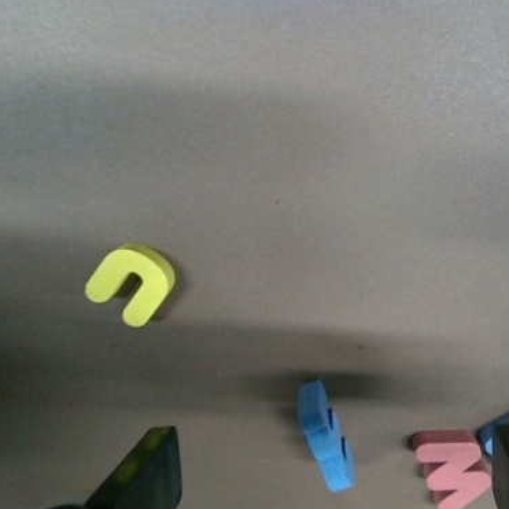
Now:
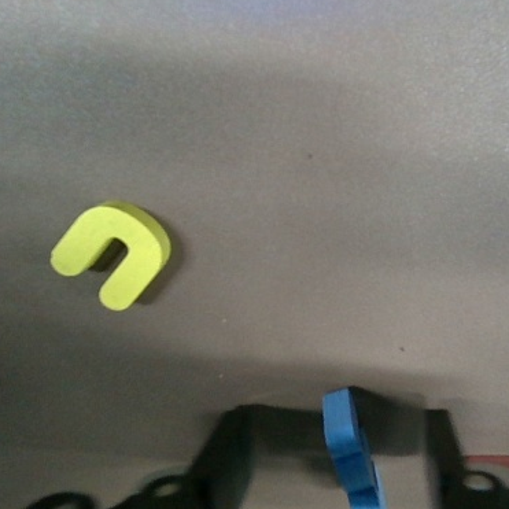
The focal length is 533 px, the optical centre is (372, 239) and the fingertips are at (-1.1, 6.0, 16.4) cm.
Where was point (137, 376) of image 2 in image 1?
[155, 376]
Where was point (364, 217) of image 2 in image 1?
[333, 233]
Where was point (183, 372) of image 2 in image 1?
[190, 372]
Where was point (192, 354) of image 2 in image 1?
[196, 358]
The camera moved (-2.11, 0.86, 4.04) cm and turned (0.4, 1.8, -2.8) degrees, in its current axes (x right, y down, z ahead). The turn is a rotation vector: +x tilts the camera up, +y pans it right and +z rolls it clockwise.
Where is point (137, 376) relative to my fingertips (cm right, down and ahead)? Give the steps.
In image 1: (155, 376)
Lens distortion: small
With the camera's turn undone = (155, 376) rotated by (-0.4, -1.8, 2.8) degrees = (128, 371)
Disparity in x = 128 − 137 = -9 px, too small to triangulate
Estimated depth ≈ 15.2 cm
Right of the camera = (x − centre x) × depth ÷ focal length = (137 − 372) × 15.2 ÷ 533 = -6.7 cm
Down from the camera = (y − centre y) × depth ÷ focal length = (376 − 239) × 15.2 ÷ 533 = 3.9 cm
From the fingertips = (right, down, depth) − fingertips = (-6.7, 3.9, 15.2) − (-1.1, 6.0, 16.4) = (-5.6, -2.1, -1.2) cm
Between the fingers? no
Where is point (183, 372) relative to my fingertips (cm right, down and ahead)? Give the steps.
In image 1: (190, 372)
Lens distortion: small
With the camera's turn undone = (190, 372) rotated by (-0.4, -1.8, 2.8) degrees = (164, 368)
Disparity in x = 164 − 183 = -19 px
Pixels from centre = 164 − 372 = -208 px
Depth = (focal length × move right − pixels from centre × move ahead) ÷ disparity = (533 × (-2.11) − (-208) × 4.04) ÷ (-19) = (-1124.63 − (-840.32)) ÷ (-19) = -284.31 ÷ (-19) = 15.0 cm
Right of the camera = (x − centre x) × depth ÷ focal length = (183 − 372) × 15.0 ÷ 533 = -5.3 cm
Down from the camera = (y − centre y) × depth ÷ focal length = (372 − 239) × 15.0 ÷ 533 = 3.7 cm
From the fingertips = (right, down, depth) − fingertips = (-5.3, 3.7, 15.0) − (-1.1, 6.0, 16.4) = (-4.2, -2.3, -1.4) cm
Between the fingers? no
